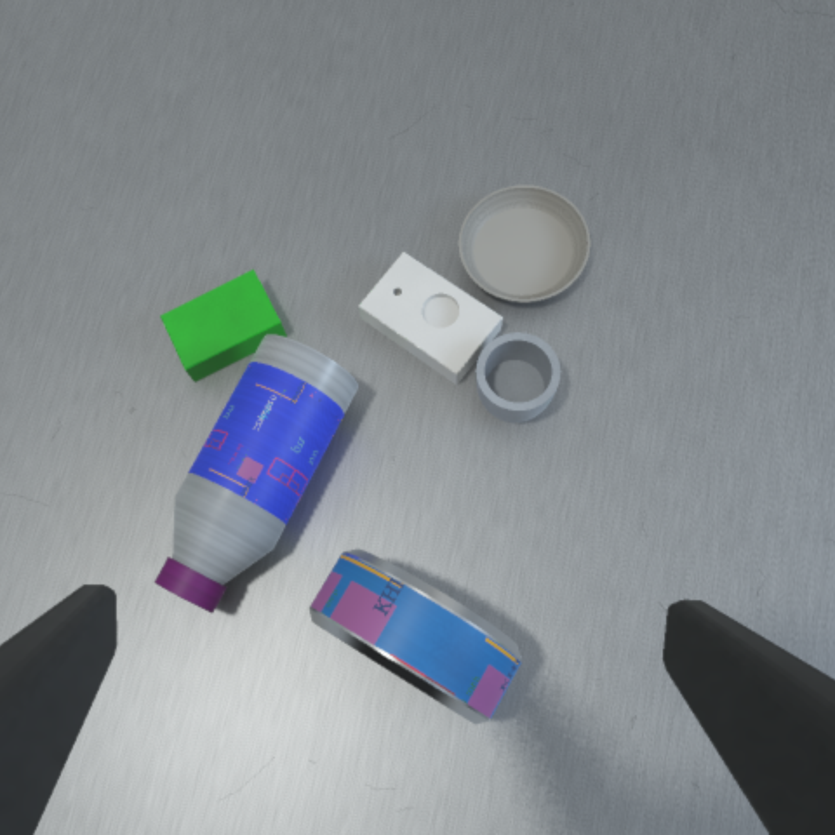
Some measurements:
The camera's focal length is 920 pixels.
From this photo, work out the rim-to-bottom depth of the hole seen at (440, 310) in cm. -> 0.4 centimetres
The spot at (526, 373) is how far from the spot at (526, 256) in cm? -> 6.3 centimetres
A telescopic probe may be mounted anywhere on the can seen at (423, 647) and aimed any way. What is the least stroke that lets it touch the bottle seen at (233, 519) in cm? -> 3.4 centimetres
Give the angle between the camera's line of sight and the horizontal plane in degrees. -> 73°
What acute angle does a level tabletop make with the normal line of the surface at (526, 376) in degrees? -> 89°
